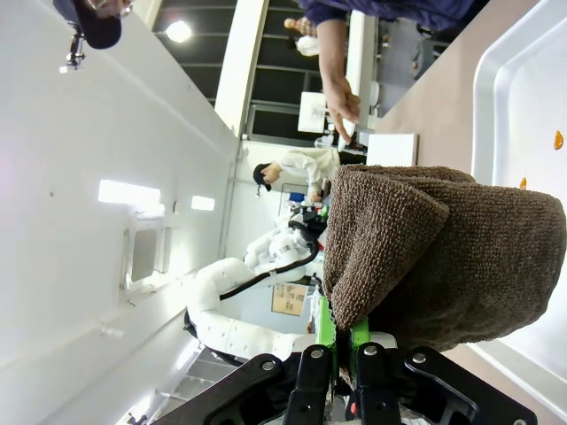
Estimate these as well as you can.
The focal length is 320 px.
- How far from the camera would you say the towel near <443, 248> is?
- 120 mm
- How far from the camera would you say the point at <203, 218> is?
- 4715 mm
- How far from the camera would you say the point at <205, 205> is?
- 4759 mm
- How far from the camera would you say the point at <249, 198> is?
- 5908 mm
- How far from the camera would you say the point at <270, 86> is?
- 5908 mm
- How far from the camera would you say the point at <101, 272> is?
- 2351 mm
